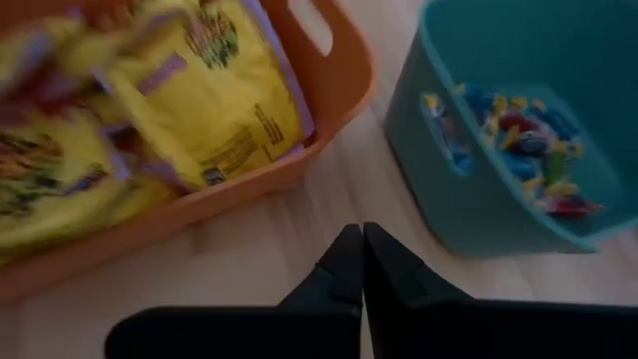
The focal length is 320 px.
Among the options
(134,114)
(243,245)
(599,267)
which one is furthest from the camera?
(599,267)

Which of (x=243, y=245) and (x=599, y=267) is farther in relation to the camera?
(x=599, y=267)

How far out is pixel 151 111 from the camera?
0.470 ft

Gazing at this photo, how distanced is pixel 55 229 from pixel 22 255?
0.016 metres

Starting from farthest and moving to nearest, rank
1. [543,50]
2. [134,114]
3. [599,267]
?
[543,50] → [599,267] → [134,114]

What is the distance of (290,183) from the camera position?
0.184 metres

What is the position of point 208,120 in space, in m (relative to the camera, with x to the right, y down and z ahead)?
(-0.052, -0.028, 0.148)

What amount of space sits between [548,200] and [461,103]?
0.124m

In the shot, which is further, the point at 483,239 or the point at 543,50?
the point at 543,50

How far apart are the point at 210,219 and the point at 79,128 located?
0.072 m

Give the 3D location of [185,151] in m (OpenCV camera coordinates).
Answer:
(-0.062, -0.014, 0.148)

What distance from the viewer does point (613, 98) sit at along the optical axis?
24.4 centimetres

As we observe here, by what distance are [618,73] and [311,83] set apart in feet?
0.774

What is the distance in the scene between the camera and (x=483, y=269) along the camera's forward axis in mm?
193

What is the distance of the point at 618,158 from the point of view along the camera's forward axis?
0.244 meters

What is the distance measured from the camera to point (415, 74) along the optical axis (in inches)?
6.46

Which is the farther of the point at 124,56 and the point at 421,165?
the point at 421,165

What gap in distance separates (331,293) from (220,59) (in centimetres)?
12.8

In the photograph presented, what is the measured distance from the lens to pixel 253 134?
0.517 ft

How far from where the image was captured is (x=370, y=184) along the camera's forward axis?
7.93 inches

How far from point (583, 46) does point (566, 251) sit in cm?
20.5

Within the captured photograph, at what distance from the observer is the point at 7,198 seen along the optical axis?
0.131m

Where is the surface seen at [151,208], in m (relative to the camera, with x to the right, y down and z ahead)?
(-0.079, 0.012, 0.149)
